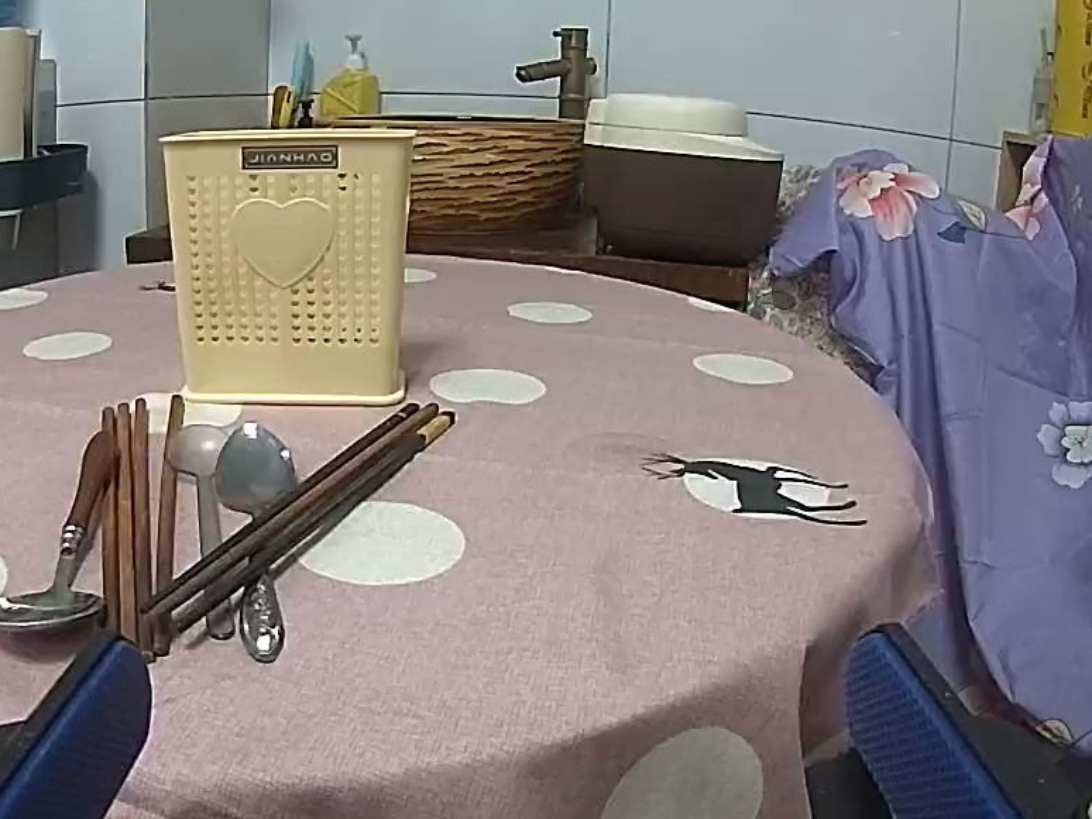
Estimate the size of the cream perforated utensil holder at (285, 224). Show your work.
True size ≈ 15.5 cm
Edge pixels: (287, 131), (287, 402)
Size in the image = 402 − 131 = 271 px
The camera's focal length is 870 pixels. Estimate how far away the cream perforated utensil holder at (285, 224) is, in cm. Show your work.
Distance from the camera = focal length × true size / size in the image = 870 × 15.5 / 271 = 49.8 cm
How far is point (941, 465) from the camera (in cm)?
83.8
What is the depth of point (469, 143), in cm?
100.4
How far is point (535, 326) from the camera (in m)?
0.681
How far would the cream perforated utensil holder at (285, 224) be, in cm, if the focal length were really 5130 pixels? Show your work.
Distance from the camera = focal length × true size / size in the image = 5130 × 15.5 / 271 = 293.4 cm
